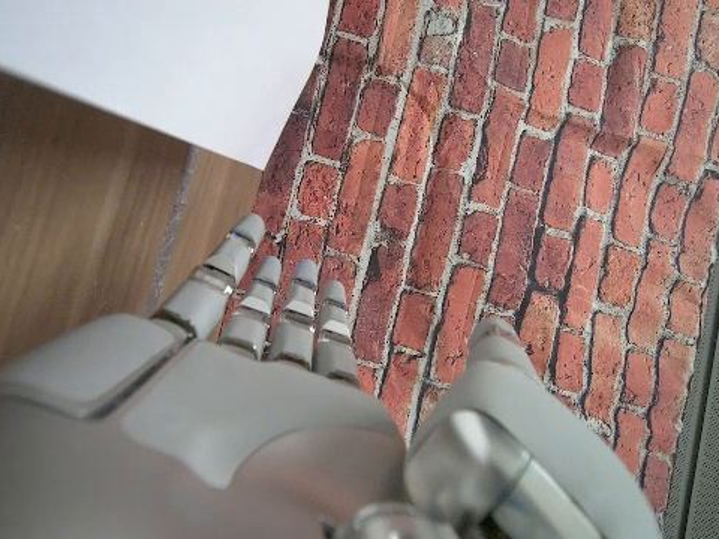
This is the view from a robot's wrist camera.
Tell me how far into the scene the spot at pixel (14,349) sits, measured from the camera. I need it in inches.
Approx. 5.2 in
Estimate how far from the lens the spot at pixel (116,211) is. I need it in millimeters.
Approx. 179 mm
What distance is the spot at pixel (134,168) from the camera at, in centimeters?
Approx. 18.6 cm
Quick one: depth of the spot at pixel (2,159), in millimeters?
Approx. 109 mm
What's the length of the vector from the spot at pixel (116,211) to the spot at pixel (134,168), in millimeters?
Approx. 26 mm
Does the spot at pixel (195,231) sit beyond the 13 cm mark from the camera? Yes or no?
Yes
